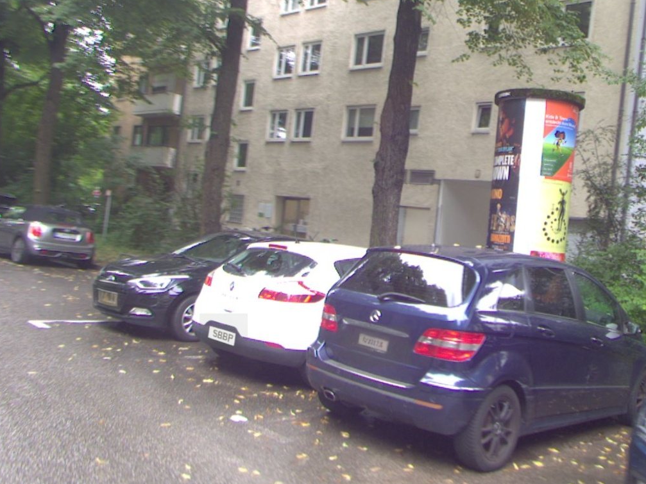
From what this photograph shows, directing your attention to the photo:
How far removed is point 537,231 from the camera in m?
9.82

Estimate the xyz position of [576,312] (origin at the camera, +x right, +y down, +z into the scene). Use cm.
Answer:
(224, 60, 535)

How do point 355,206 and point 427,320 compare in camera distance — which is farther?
point 355,206

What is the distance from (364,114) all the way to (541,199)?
52.6ft

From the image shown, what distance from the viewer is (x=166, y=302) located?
26.8 feet

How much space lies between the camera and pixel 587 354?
17.0 feet

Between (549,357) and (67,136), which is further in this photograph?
(67,136)

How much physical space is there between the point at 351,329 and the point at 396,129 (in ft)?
25.2

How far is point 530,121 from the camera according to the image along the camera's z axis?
9.81 metres

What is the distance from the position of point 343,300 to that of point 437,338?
99 centimetres

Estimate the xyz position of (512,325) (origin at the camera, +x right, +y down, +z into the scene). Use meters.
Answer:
(1.39, 0.59, 4.49)

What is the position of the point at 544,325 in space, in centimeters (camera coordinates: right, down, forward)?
(174, 63, 478)

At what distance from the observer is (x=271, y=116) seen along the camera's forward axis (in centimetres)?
2924

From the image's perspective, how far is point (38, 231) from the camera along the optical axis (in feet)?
53.3

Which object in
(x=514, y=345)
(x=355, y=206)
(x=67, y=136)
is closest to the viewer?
(x=514, y=345)

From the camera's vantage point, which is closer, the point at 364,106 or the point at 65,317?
the point at 65,317

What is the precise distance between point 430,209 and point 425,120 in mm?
3115

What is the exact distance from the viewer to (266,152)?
1152 inches

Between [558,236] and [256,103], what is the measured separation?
22149 mm

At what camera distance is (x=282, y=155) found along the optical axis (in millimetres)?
28373

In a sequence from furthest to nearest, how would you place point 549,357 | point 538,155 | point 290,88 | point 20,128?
point 20,128 → point 290,88 → point 538,155 → point 549,357

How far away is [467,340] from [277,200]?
24.6 meters

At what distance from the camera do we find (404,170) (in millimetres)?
12176
